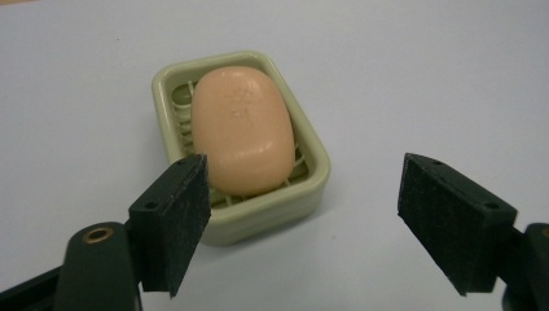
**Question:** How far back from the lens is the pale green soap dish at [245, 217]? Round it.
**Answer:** 14 centimeters

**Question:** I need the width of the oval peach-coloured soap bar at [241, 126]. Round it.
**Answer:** 5 centimeters

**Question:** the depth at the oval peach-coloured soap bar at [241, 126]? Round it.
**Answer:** 15 centimeters

